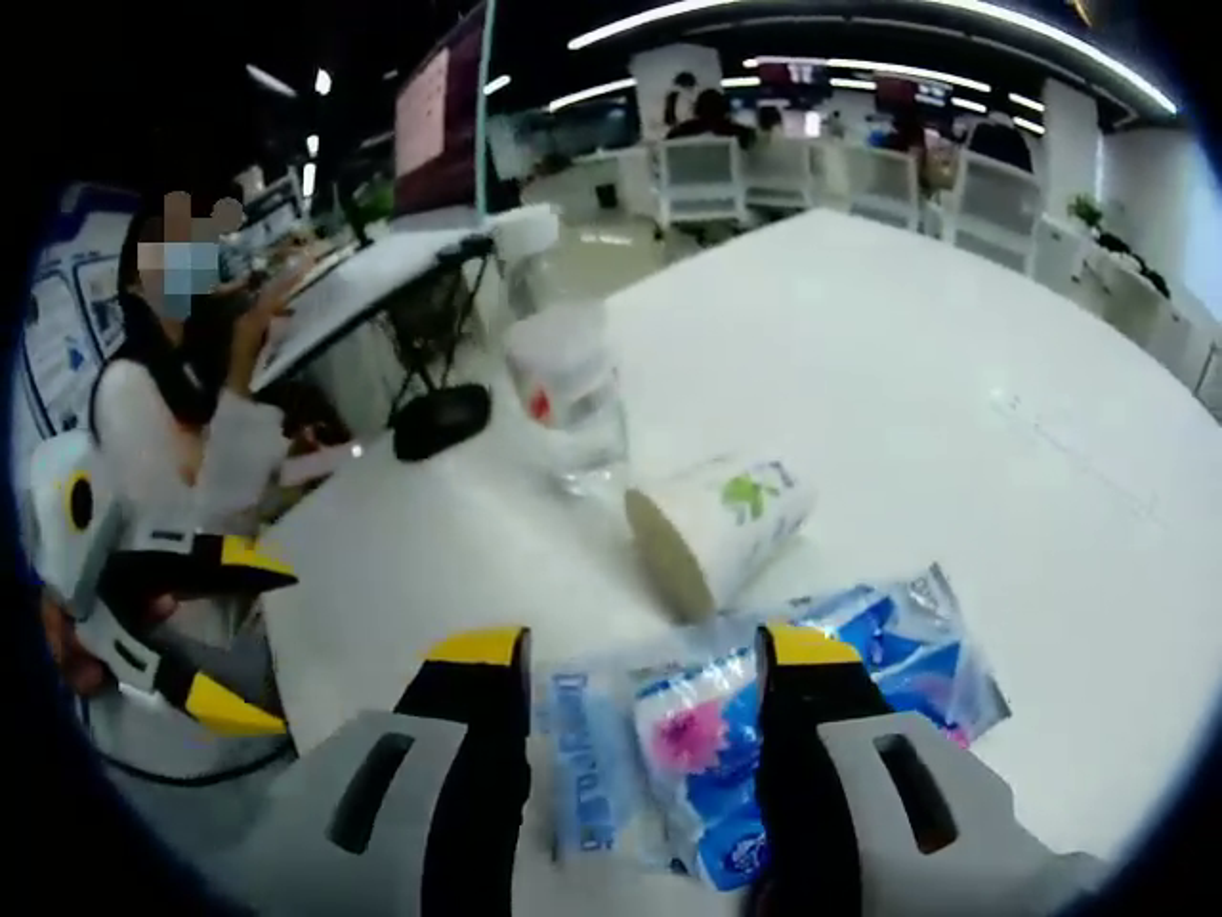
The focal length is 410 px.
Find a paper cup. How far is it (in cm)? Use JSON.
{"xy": [711, 524], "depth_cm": 16.5}
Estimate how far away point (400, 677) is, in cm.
18.3
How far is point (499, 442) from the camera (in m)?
0.32
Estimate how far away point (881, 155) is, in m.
1.39
